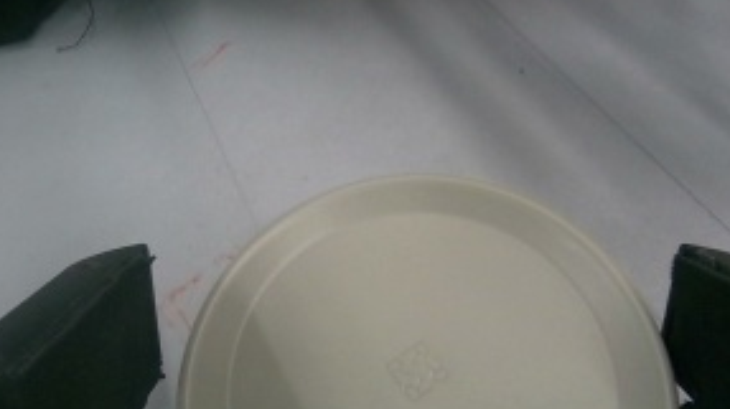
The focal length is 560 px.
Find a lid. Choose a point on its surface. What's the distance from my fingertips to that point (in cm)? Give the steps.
Where the fingertips would meet: pixel (401, 268), depth ~ 11.2 cm
Lid: pixel (428, 397), depth ~ 8.9 cm
Forward = object depth - fingertip depth = 8.9 - 11.2 = -2.3 cm
Right of the fingertips ~ 0.3 cm
Down from the fingertips ~ 1.9 cm
Straight-line distance = sqrt(forward**2 + right**2 + down**2) = sqrt((-2.3)**2 + 0.3**2 + 1.9**2) = 3.0 cm
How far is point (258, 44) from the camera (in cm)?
17.0
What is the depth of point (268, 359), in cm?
9.5
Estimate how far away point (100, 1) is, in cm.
19.1
